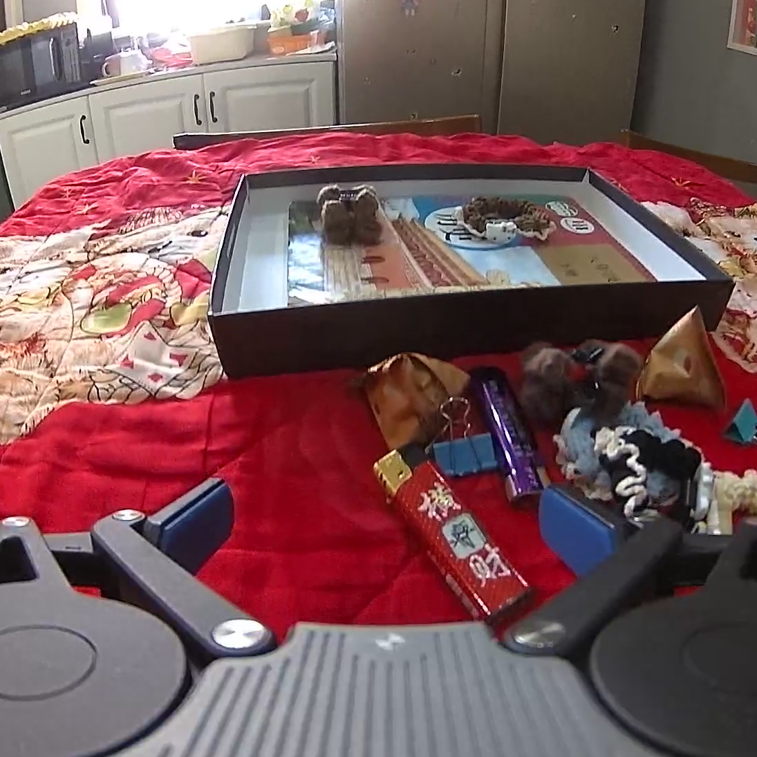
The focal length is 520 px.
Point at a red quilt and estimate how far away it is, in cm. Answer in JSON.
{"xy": [319, 548], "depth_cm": 18.7}
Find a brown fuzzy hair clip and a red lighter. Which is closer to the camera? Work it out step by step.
Brown fuzzy hair clip: at (591, 379), depth ≈ 22.4 cm
Red lighter: at (468, 561), depth ≈ 17.2 cm
Comparison: 17.2 < 22.4
Closer to the camera: red lighter
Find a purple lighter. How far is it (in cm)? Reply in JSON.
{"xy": [514, 445], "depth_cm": 21.7}
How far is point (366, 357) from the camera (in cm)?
26.7
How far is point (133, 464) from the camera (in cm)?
21.4
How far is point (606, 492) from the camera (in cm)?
19.5
